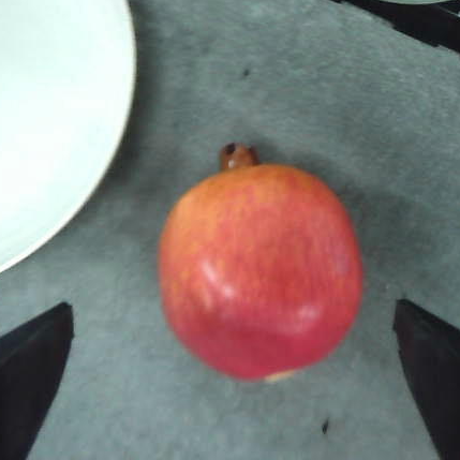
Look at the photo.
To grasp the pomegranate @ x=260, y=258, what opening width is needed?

Roughly 7.3 cm

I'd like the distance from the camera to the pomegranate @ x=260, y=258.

Roughly 15.1 cm

